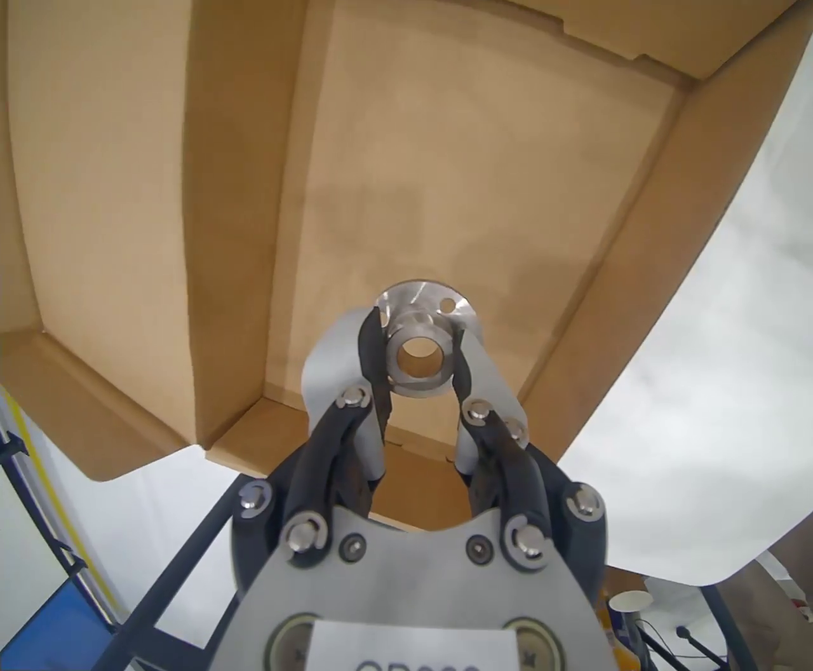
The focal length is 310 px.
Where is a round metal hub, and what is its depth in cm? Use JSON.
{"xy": [416, 308], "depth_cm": 13.3}
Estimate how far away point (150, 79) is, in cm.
11.4
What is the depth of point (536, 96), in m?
0.146
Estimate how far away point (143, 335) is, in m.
0.166
